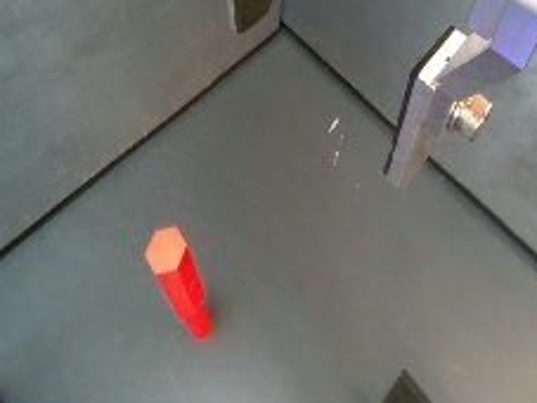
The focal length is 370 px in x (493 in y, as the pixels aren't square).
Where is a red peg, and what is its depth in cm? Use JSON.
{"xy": [169, 257], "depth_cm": 20.0}
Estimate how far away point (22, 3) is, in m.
0.302
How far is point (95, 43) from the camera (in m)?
0.332
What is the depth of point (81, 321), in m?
0.283
